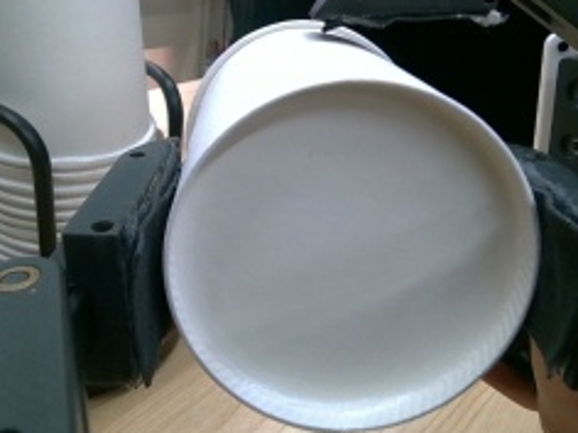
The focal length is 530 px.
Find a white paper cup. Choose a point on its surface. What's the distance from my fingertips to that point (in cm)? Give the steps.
Where the fingertips would meet: at (322, 206), depth ≈ 11.4 cm
White paper cup: at (351, 238), depth ≈ 8.2 cm
Forward = object depth − fingertip depth = 8.2 − 11.4 = -3.2 cm
Right of the fingertips ≈ 0.2 cm
Down from the fingertips ≈ 0.3 cm
Distance = √(forward² + right² + down²) = √((-3.2)² + 0.2² + 0.3²) = 3.2 cm
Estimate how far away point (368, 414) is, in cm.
8.4
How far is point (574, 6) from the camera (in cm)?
11.5
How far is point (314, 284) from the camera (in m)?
0.083
